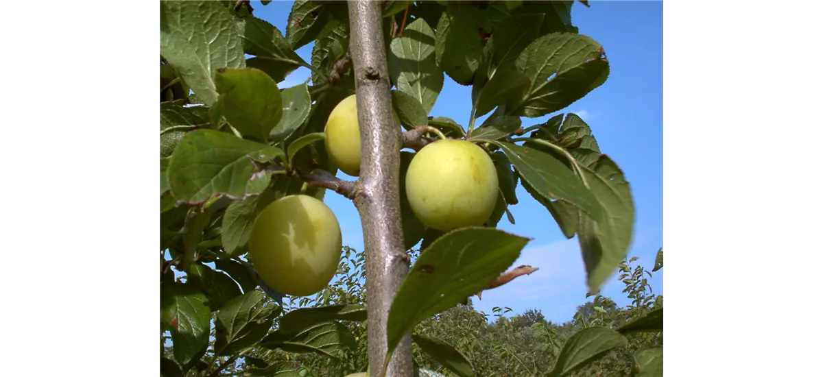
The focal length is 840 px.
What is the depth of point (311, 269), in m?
0.38
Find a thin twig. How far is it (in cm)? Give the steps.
Position in the image: (328, 181)
Endpoints: (292, 171), (356, 191)
Size in pixels = √((356 − 292)² + (191 − 171)²) = 67 px
Real size ≈ 3.0 cm
Depth = focal length × real size ÷ size in pixels = 840 × 3.0 ÷ 67 = 37.6 cm
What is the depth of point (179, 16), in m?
0.39
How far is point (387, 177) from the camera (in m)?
0.38
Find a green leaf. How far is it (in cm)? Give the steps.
Position in the image: (451, 275)
Endpoints: (387, 324), (510, 234)
Size in pixels = √((510 − 387)² + (324 − 234)²) = 152 px
Real size ≈ 5.6 cm
Depth = focal length × real size ÷ size in pixels = 840 × 5.6 ÷ 152 = 30.9 cm
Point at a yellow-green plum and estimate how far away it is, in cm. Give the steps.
Position in the image: (296, 245)
Endpoints: (295, 295), (296, 195)
Size in pixels = √((296 − 295)² + (295 − 195)²) = 100 px
Real size ≈ 4.6 cm
Depth = focal length × real size ÷ size in pixels = 840 × 4.6 ÷ 100 = 38.6 cm
